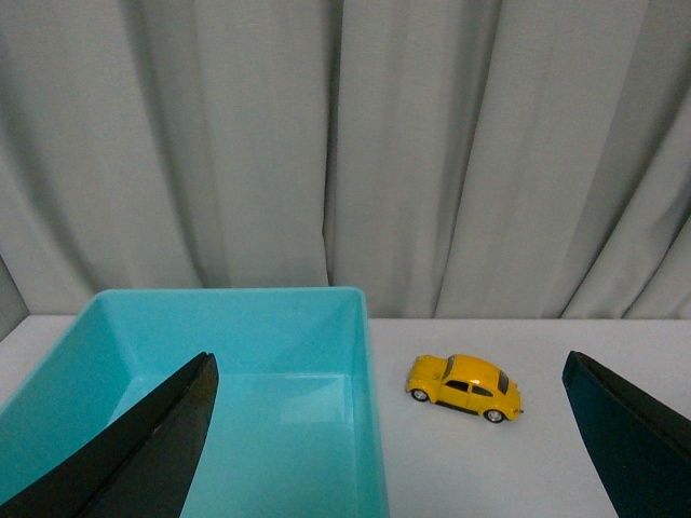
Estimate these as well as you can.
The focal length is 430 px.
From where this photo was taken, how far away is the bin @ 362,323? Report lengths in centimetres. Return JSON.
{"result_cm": 35.9}

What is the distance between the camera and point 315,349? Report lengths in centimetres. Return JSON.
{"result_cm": 42.2}

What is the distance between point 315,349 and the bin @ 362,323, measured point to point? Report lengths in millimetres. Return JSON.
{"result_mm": 83}

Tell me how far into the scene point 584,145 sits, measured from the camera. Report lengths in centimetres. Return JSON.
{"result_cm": 38.8}

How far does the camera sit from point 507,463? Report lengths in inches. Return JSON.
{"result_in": 14.2}

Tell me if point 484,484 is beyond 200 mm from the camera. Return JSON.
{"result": true}

